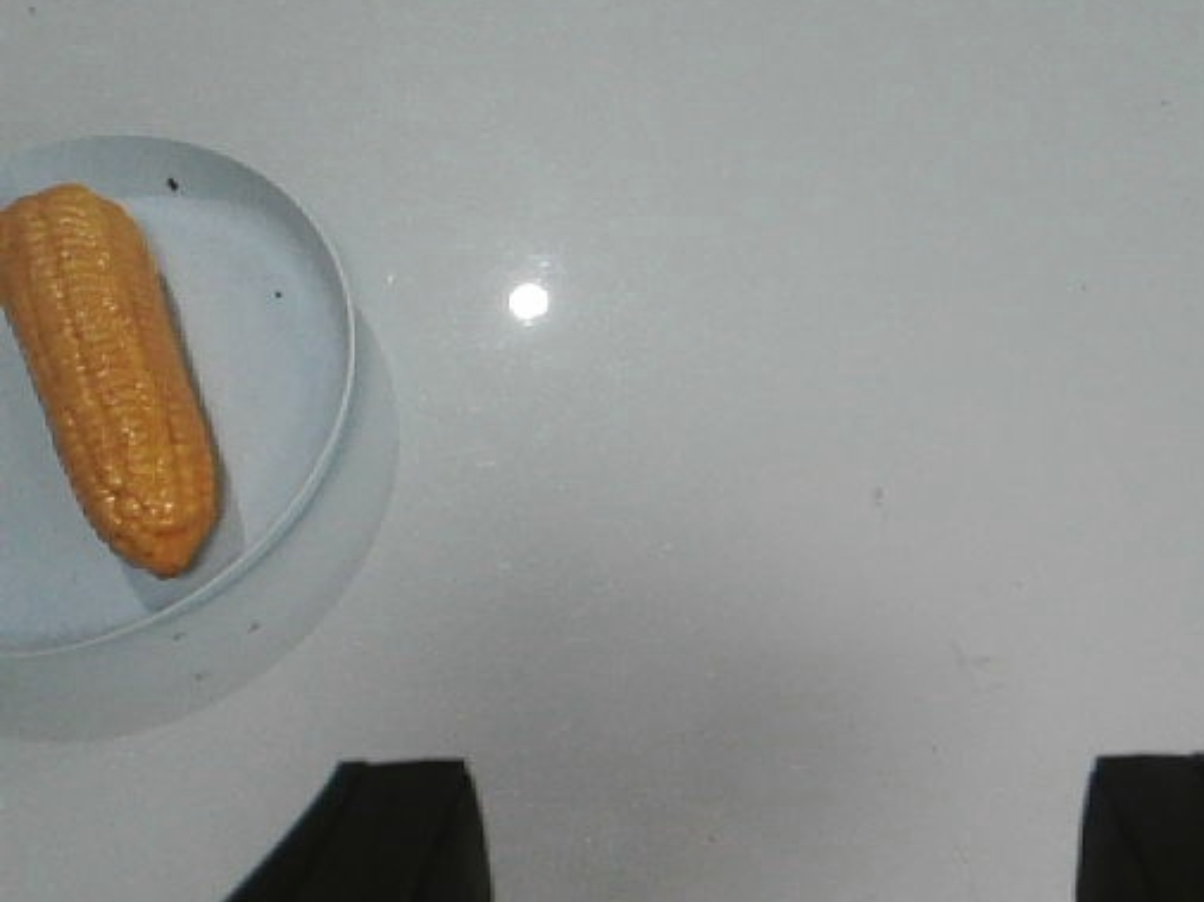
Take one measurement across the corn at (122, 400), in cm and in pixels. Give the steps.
Actual size ≈ 12.9 cm
Opposite edges: (43, 190), (184, 566)
Apparent size = sqrt((184 - 43)^2 + (566 - 190)^2) = 402 px
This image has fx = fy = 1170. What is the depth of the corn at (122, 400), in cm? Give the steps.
Depth = focal length * actual size / apparent size = 1170 * 12.9 / 402 = 37.5 cm
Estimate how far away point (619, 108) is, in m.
0.433
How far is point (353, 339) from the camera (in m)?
0.386
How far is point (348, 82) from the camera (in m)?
0.438
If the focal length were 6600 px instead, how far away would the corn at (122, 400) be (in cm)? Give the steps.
Depth = focal length * actual size / apparent size = 6600 * 12.9 / 402 = 211.8 cm
